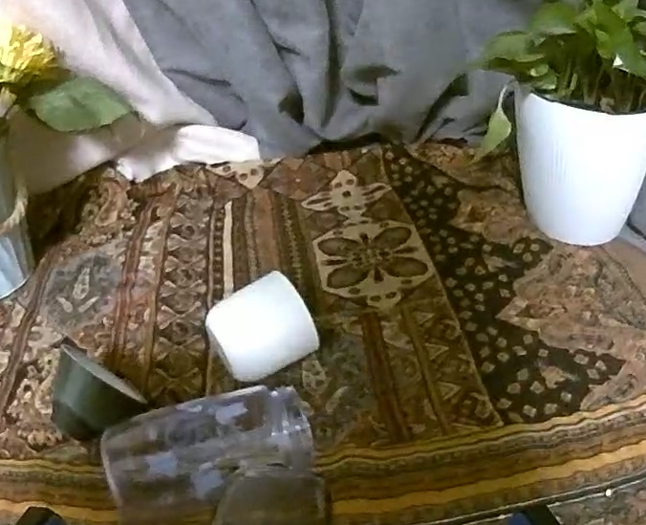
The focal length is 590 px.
the surface at (462, 54) camera depth (m): 0.564
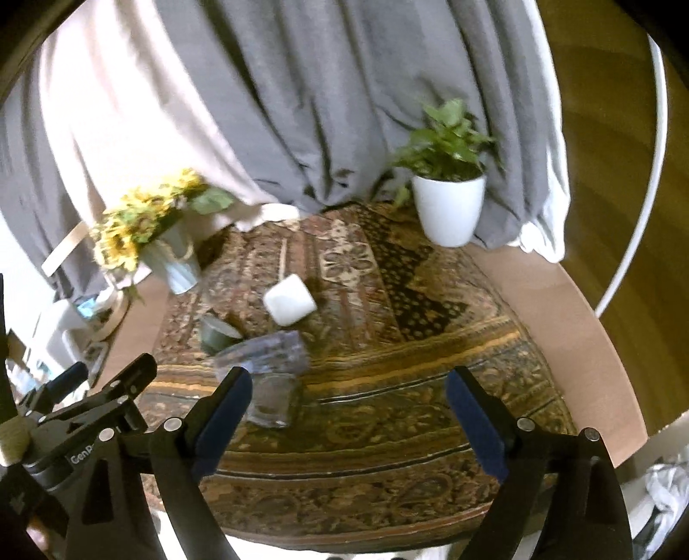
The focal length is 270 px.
the surface at (302, 194) camera depth (m): 0.557
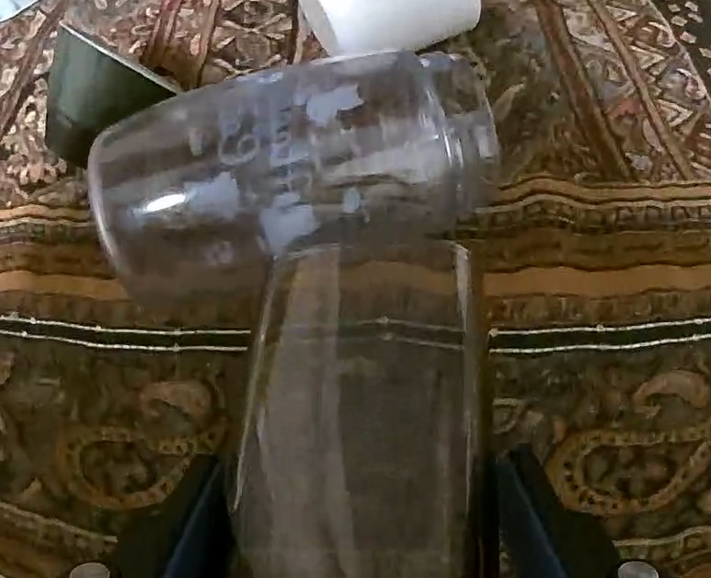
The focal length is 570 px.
the surface at (19, 341) camera depth (m): 0.209
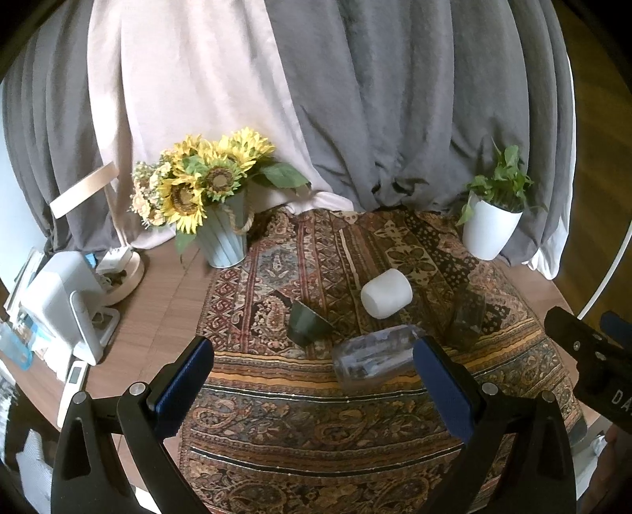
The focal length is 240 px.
the surface at (145, 376) camera depth (m): 0.307
